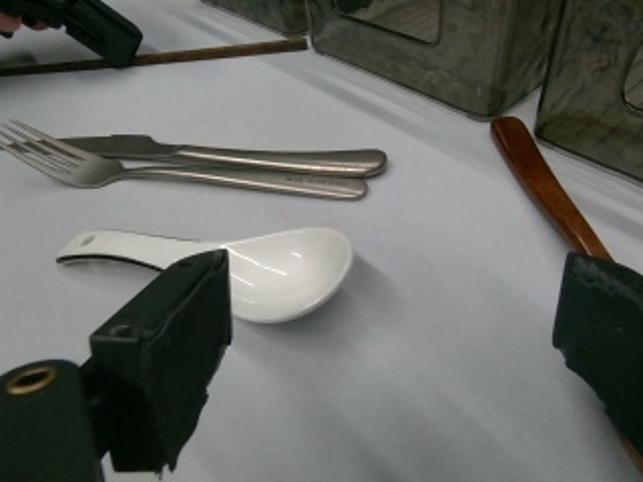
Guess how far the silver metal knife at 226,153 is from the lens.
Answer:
8.9 in
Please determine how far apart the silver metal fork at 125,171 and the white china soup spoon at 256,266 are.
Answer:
4.6 in
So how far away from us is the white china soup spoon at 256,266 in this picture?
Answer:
6.2 in
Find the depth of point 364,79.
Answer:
10.5 in
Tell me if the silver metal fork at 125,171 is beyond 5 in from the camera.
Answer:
yes
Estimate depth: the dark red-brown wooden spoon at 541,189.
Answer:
6.8 in
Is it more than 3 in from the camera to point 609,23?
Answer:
yes
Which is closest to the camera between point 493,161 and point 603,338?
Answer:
point 603,338
